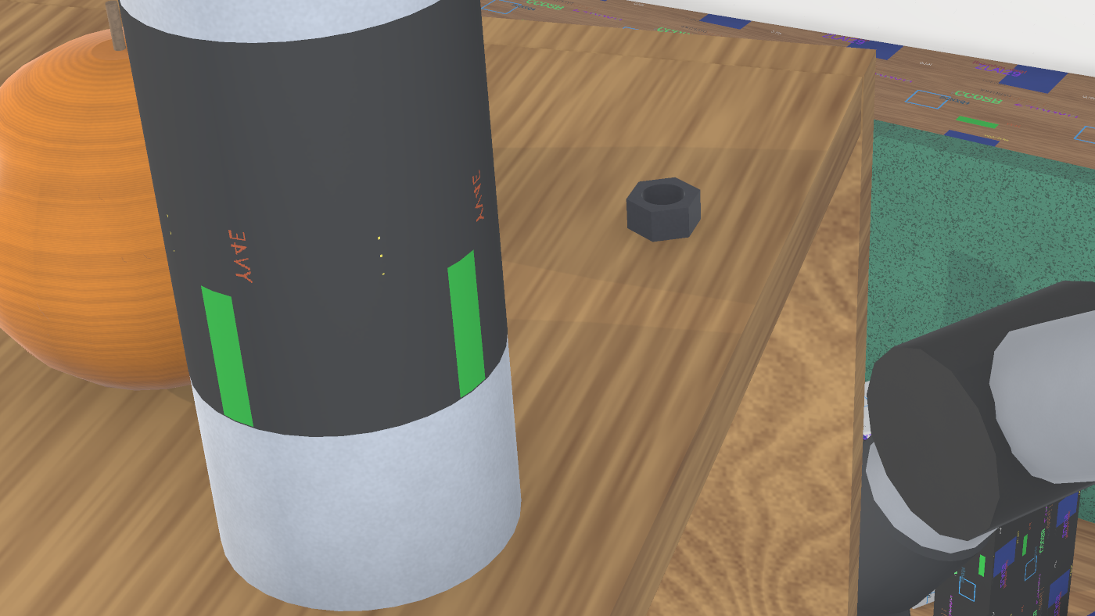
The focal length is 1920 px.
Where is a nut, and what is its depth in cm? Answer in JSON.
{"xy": [663, 209], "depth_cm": 46.4}
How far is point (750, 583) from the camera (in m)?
0.65
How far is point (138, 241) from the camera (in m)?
0.38
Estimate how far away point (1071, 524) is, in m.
1.13
